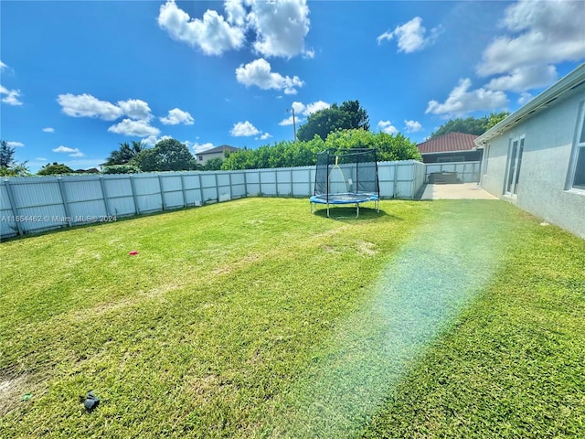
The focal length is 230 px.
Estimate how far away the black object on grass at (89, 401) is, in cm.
167.9
